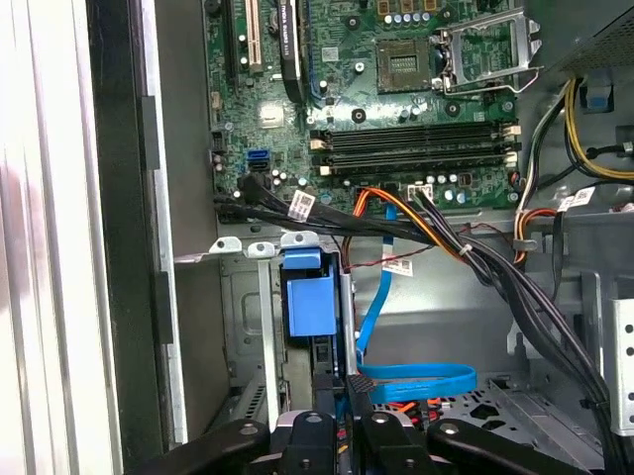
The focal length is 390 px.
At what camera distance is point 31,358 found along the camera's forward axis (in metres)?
0.352

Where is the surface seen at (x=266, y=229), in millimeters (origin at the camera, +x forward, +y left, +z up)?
(331, 40, 11)

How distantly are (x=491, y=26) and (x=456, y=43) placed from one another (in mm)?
33

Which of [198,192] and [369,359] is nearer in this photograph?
[198,192]

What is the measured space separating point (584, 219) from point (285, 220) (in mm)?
181

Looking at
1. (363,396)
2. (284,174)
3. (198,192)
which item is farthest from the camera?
(284,174)

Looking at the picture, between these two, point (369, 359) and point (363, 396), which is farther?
point (369, 359)

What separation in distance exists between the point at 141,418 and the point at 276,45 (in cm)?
28.0

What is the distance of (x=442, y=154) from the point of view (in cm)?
30.5

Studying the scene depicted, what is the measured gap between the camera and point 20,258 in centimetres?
35.0

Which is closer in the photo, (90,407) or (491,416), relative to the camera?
(491,416)

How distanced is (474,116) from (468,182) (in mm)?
55

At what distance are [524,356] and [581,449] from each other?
0.113 m

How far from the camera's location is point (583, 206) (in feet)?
0.793

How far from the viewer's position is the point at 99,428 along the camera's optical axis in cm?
35.2

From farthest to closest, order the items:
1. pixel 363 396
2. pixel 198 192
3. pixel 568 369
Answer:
pixel 198 192 → pixel 568 369 → pixel 363 396

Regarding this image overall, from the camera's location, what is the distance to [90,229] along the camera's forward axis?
348 mm

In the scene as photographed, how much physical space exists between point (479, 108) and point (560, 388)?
21.9 centimetres

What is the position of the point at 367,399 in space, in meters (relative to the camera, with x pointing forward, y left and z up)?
(0.135, -0.018, -0.054)

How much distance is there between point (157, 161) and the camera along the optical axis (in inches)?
6.68

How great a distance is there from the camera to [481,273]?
25.7cm

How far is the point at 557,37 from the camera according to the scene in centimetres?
26.4

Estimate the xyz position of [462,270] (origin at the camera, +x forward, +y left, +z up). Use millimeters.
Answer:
(334, -126, -25)
